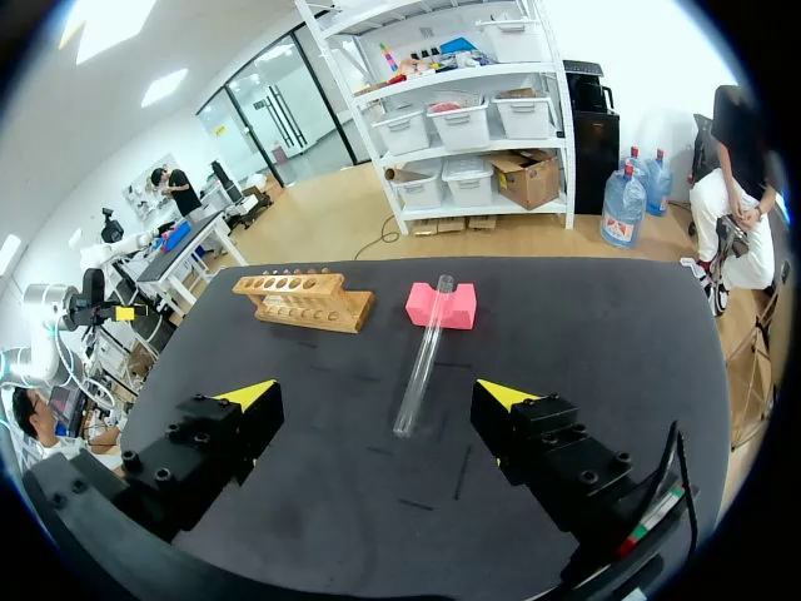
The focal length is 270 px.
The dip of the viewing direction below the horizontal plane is 46°.
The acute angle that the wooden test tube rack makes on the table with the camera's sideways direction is 14°.
